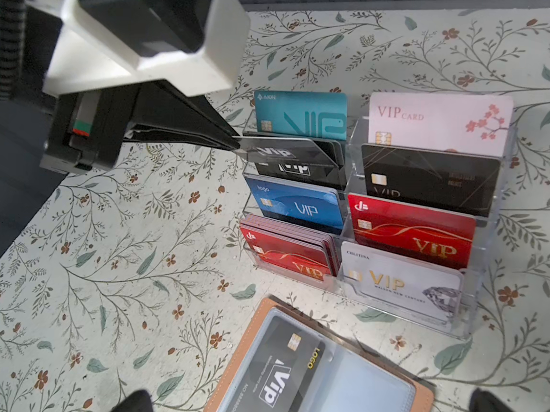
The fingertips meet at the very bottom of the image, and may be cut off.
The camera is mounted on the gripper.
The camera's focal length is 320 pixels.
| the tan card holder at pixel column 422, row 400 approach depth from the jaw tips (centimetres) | 9 |
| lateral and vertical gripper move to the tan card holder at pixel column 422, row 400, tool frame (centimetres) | 8 right; 12 down |
